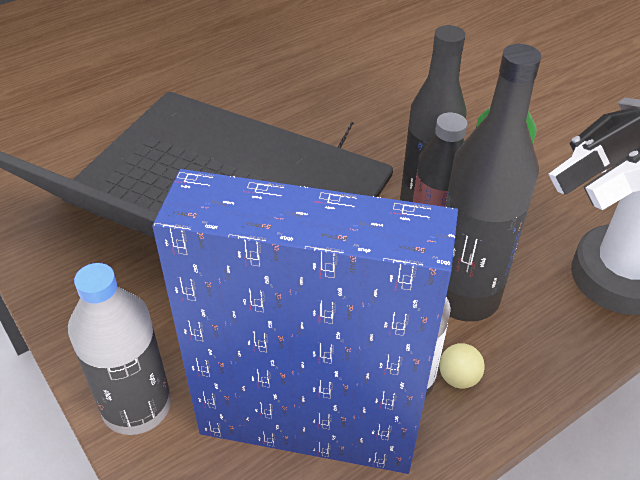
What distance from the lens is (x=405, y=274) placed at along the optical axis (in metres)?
0.480

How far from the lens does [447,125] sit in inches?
29.31

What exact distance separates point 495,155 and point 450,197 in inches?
2.87

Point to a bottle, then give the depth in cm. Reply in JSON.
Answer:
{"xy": [493, 190], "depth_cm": 65.4}

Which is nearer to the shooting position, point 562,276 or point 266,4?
point 562,276

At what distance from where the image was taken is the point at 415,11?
47.46 inches

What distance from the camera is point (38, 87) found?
106.2cm

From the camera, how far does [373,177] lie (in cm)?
92.3

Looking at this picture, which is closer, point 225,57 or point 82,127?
point 82,127

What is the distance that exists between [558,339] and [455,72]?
292 millimetres

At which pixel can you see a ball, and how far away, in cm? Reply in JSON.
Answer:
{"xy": [461, 365], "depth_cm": 70.8}

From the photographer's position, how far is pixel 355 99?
3.440 feet

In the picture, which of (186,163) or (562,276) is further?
(186,163)

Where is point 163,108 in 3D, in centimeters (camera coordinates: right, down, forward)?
(-21.0, -17.6, 101.2)

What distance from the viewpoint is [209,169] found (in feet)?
3.054

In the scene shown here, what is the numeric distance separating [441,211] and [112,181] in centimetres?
53.0

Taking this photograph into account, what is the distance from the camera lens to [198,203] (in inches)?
19.98

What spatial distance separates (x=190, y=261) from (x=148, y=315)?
13.7cm

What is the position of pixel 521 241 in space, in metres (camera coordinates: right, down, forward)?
(0.232, 0.002, 0.869)
